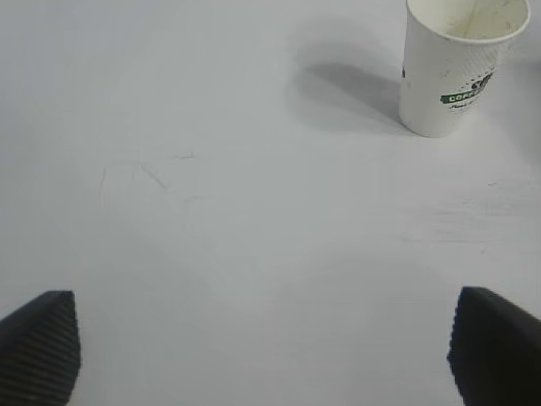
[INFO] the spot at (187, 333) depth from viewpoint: 35.2 centimetres
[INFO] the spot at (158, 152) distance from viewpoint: 43.6 centimetres
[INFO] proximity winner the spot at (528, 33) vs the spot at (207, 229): the spot at (207, 229)
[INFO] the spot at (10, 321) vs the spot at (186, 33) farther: the spot at (186, 33)
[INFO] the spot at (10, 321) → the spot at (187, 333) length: 25.9 centimetres
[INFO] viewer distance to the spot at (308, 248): 38.5 centimetres
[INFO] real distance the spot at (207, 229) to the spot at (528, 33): 35.8 centimetres
